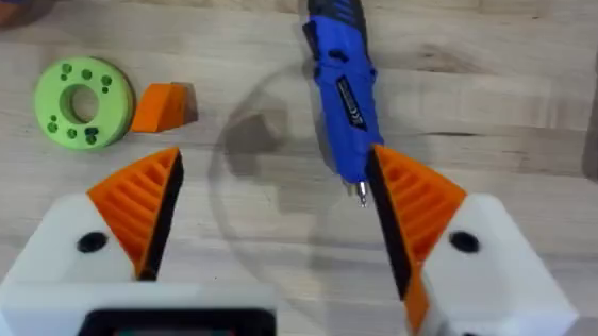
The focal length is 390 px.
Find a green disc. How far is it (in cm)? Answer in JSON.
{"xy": [83, 102], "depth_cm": 38.1}
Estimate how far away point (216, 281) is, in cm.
39.7
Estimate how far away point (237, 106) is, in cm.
38.0
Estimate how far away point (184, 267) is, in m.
0.397
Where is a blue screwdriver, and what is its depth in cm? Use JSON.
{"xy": [342, 70], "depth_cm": 33.3}
